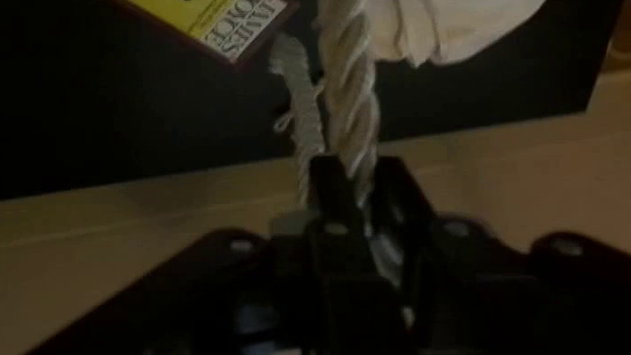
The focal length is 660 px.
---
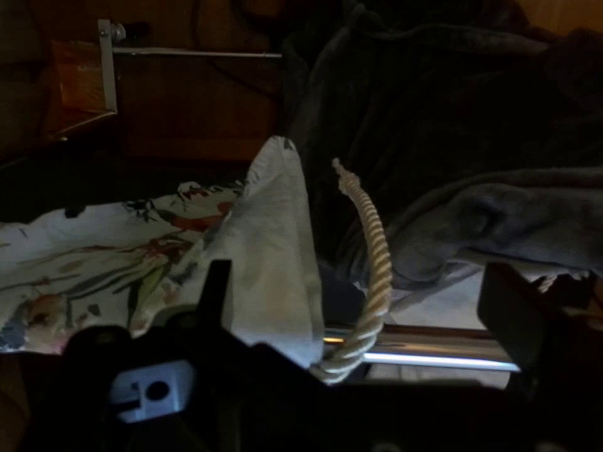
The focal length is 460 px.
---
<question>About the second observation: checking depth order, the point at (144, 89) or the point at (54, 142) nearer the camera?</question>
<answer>The point at (54, 142)</answer>
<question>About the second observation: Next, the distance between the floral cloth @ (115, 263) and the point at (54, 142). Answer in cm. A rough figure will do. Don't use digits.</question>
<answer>Forty-eight centimetres</answer>
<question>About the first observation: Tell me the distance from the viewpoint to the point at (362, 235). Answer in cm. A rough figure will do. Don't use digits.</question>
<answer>Thirteen centimetres</answer>
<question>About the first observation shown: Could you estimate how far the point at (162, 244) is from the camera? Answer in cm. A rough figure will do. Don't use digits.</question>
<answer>One hundred nineteen centimetres</answer>
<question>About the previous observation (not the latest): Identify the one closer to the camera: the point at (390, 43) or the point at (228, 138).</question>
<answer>The point at (390, 43)</answer>
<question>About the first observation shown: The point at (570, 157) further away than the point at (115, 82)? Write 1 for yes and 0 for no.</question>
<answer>1</answer>
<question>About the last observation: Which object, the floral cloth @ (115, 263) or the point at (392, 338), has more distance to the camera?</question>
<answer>The floral cloth @ (115, 263)</answer>
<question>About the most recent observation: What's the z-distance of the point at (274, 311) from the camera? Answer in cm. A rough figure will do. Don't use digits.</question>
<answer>Twenty-six centimetres</answer>
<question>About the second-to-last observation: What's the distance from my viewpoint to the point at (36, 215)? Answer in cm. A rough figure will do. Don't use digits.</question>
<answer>One hundred twenty-six centimetres</answer>
